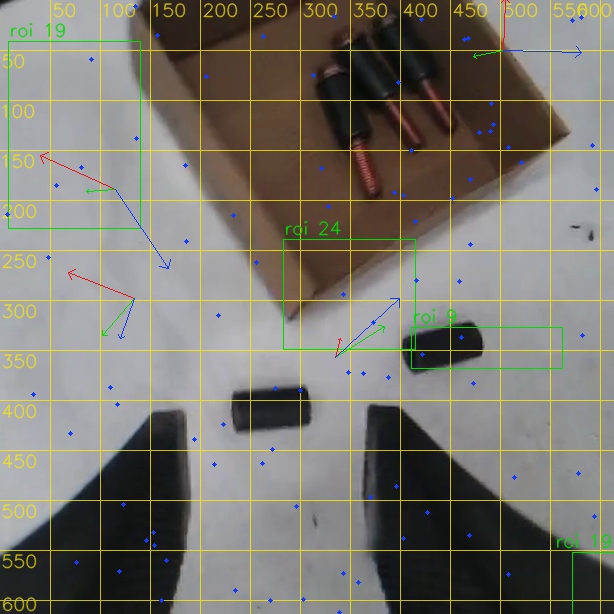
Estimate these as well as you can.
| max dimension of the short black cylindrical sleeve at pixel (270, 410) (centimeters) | 3.4 |
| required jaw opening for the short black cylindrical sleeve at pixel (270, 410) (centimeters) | 1.7 |
